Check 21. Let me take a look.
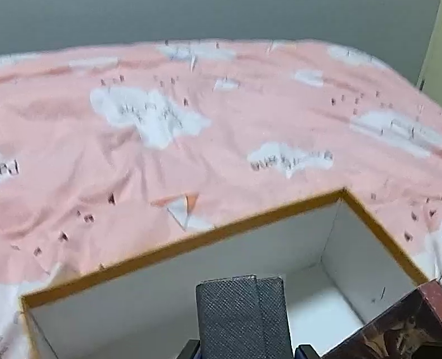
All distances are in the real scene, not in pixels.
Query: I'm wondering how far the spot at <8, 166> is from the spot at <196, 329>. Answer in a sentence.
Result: It's about 43 cm.
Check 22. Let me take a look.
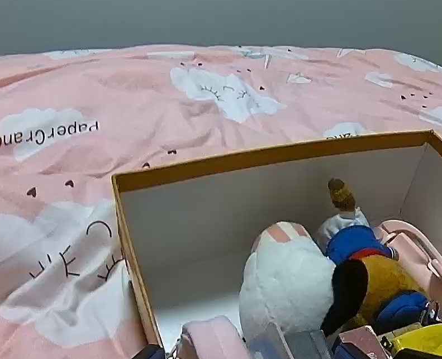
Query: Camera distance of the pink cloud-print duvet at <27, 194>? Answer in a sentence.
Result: It's about 40 cm away.
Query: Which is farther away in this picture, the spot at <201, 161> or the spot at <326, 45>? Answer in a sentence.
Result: The spot at <326, 45> is deeper.
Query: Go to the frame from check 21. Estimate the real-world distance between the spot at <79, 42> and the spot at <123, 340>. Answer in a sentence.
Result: The distance is about 190 cm.
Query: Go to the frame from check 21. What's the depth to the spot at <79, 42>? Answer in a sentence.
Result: The depth is 194 cm.
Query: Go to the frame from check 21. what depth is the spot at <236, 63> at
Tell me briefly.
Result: Approximately 119 cm.
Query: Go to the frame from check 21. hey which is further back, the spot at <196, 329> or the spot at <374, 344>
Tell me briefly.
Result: Looks like the spot at <196, 329>.
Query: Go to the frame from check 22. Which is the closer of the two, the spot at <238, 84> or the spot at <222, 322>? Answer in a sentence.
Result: The spot at <222, 322> is nearer.
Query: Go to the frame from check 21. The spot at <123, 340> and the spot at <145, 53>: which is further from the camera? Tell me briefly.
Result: The spot at <145, 53>, by depth.
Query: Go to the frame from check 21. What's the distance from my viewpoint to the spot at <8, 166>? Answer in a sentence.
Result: It's about 61 cm away.
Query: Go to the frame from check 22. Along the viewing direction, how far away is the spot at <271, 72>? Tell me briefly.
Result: Around 103 cm.
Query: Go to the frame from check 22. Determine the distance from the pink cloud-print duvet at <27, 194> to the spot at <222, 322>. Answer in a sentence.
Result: I'd say 29 cm.
